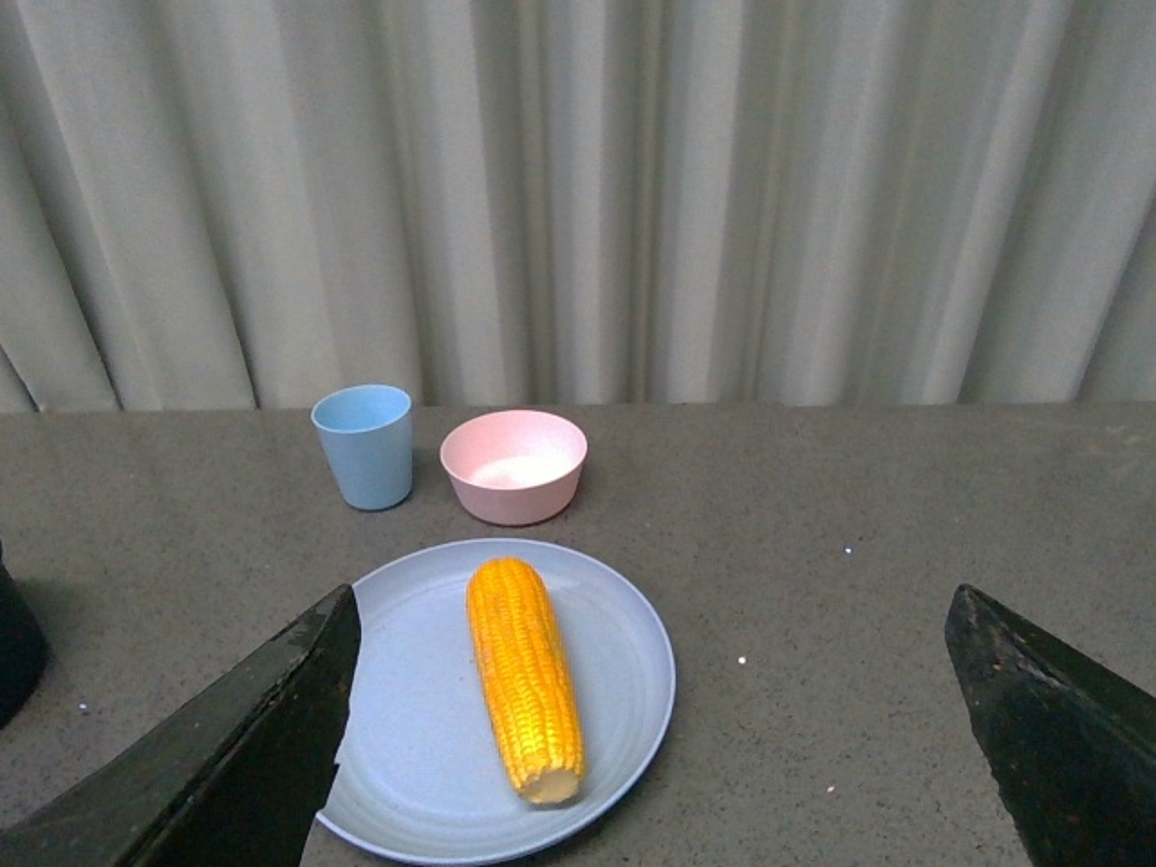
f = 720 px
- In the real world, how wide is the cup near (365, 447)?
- The width of the cup near (365, 447) is 6.7 cm.
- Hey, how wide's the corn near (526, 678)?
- The real width of the corn near (526, 678) is roughly 4.7 cm.
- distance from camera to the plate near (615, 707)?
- Along the camera's viewing axis, the plate near (615, 707) is 40.4 cm out.
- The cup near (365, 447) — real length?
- The actual length of the cup near (365, 447) is close to 10.6 cm.
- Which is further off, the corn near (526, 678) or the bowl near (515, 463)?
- Between the corn near (526, 678) and the bowl near (515, 463), the greater distance from the camera belongs to the bowl.
